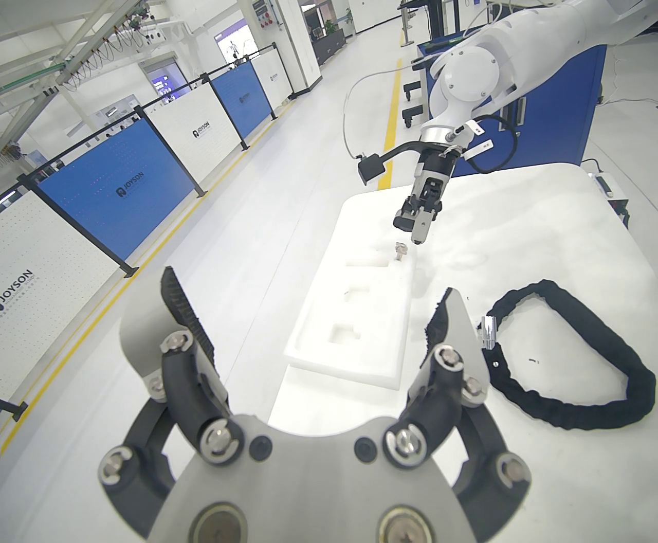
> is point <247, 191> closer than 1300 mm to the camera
Nope
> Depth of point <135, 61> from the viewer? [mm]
Somewhere near 4256 mm.
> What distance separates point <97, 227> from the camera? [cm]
Roughly 233.9 cm from the viewpoint.
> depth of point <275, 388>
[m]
The camera is 1.123 m from point <275, 388>.
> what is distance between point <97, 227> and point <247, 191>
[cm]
Looks like 156.4 cm.
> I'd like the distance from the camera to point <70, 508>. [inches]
The depth is 41.0 in.
